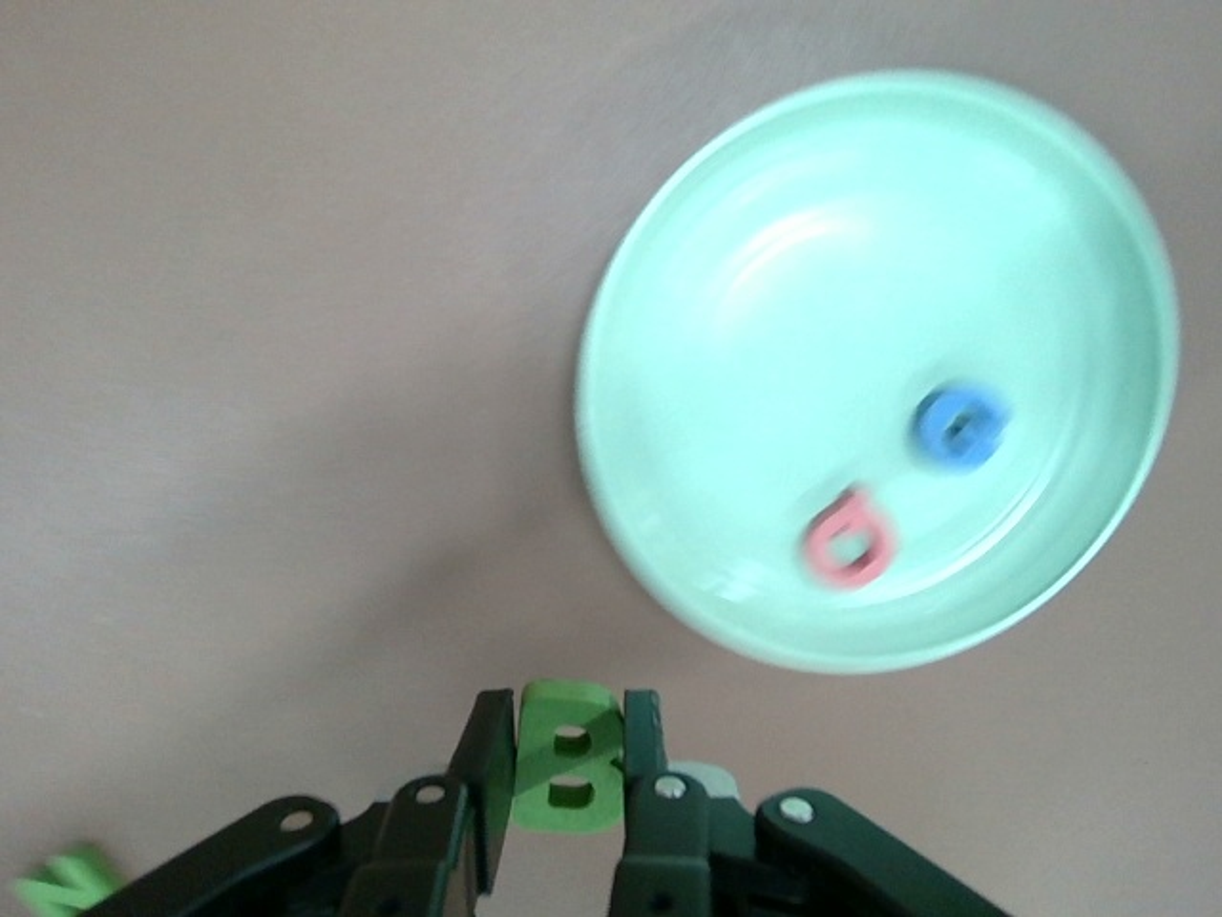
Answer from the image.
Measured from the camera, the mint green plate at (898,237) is 0.254 meters away.
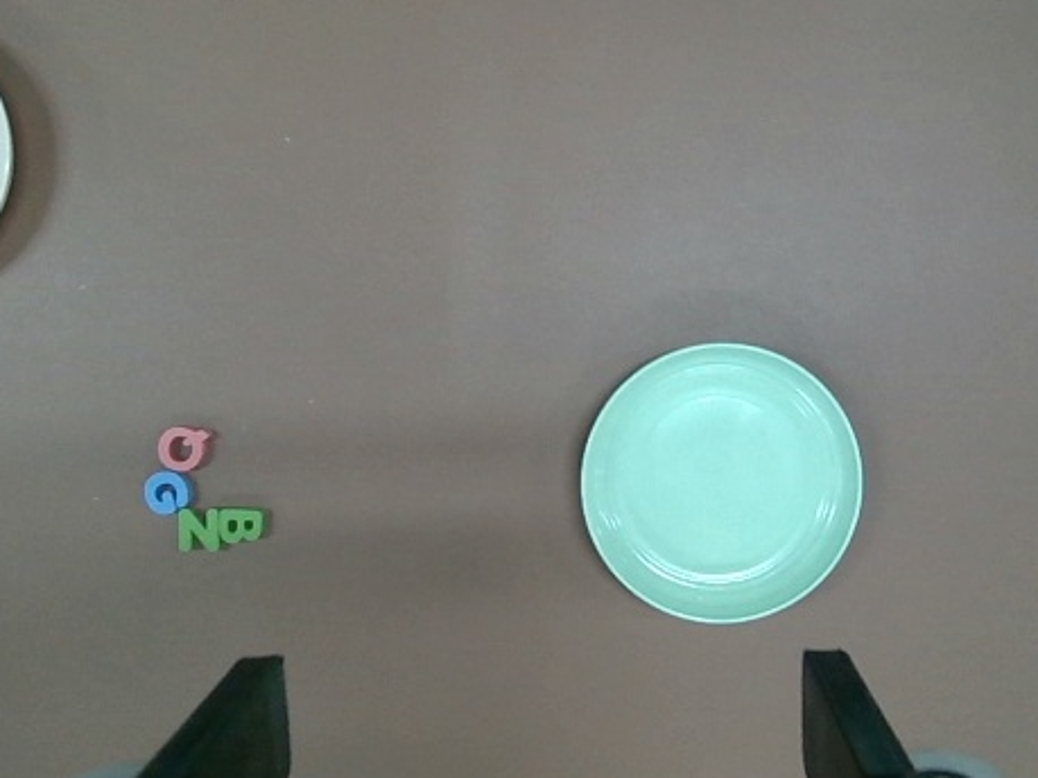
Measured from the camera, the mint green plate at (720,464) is 0.634 meters away.
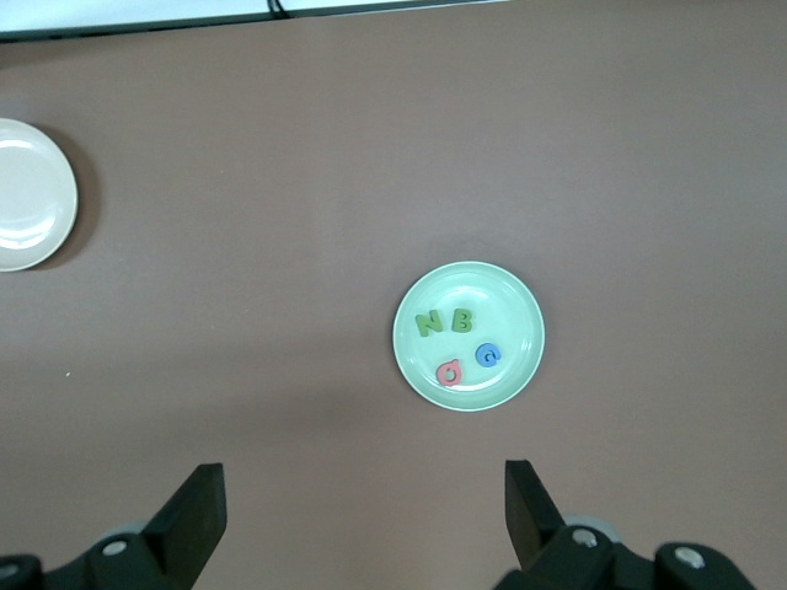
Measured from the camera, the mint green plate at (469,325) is 0.641 meters away.
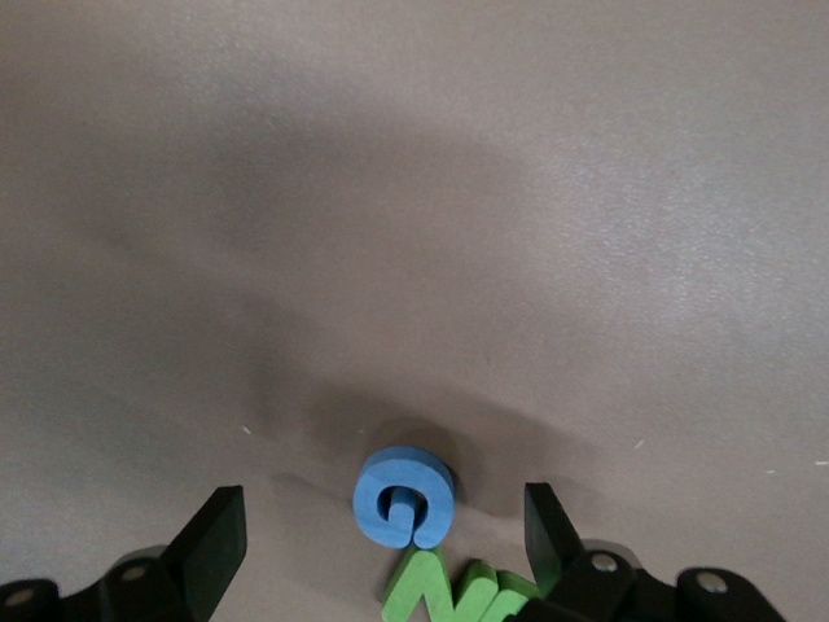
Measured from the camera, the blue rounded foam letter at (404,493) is 0.156 meters away.
